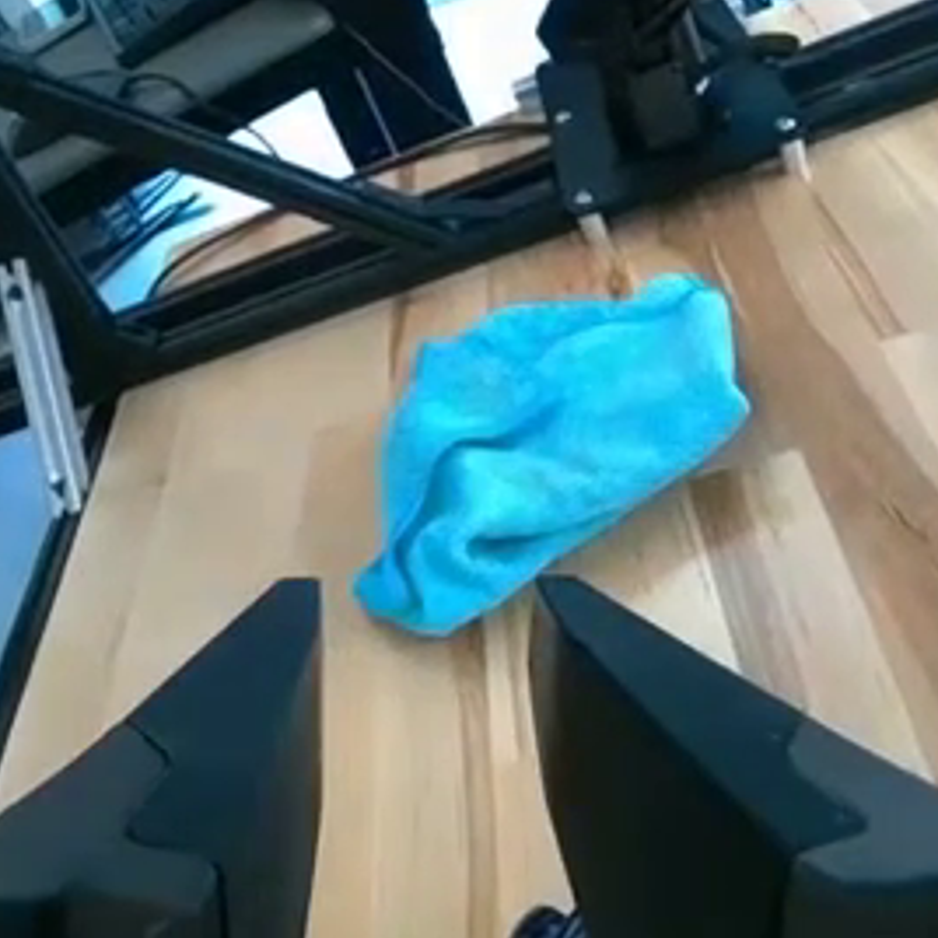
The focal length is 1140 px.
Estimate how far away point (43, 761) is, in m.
0.495
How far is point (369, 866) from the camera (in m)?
0.384
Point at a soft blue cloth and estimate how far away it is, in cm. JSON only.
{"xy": [579, 397], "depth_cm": 47.4}
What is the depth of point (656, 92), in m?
0.593
